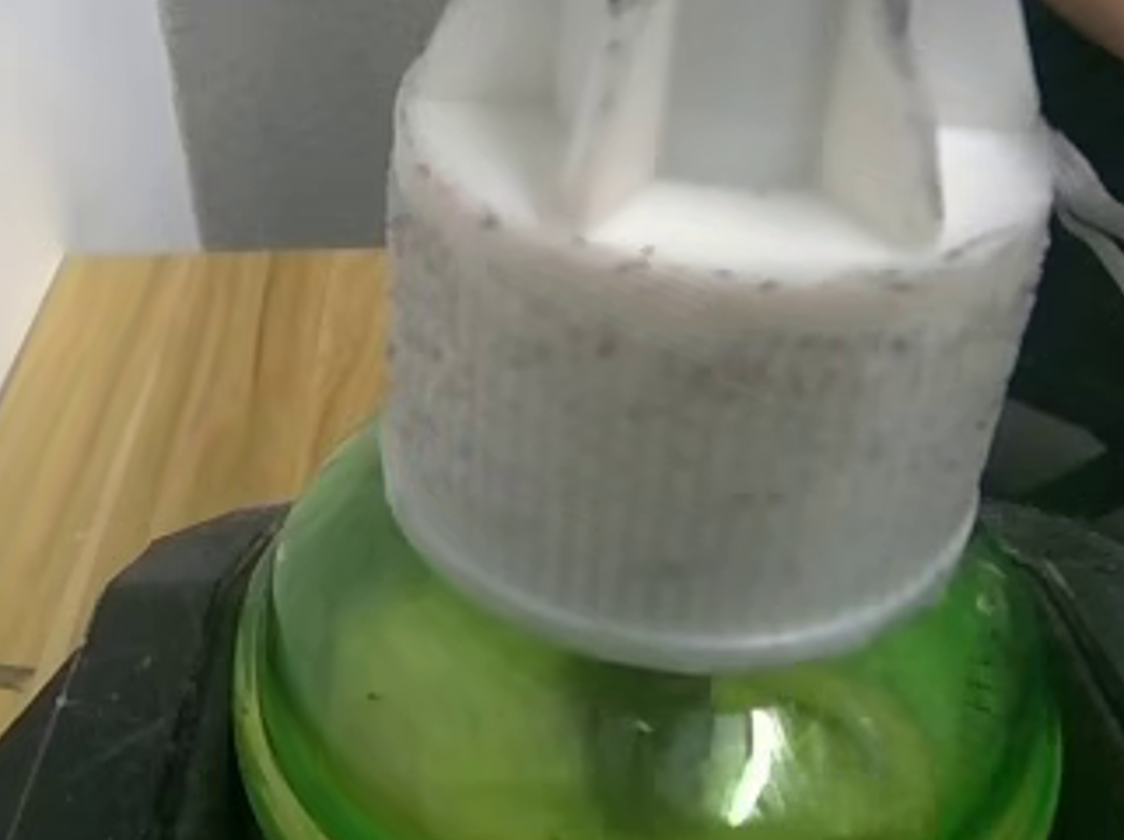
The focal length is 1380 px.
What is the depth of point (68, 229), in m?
0.56
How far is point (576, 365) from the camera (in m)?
0.05
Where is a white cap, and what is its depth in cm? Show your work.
Position in the image: (723, 148)
Edge pixels: (396, 116), (1043, 142)
Span in pixels = √((1043 − 396)² + (142 − 116)²) = 648 px
Real span ≈ 2.7 cm
Distance = focal length × real span / span in pixels = 1380 × 2.7 / 648 = 5.8 cm
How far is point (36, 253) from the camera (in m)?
0.53
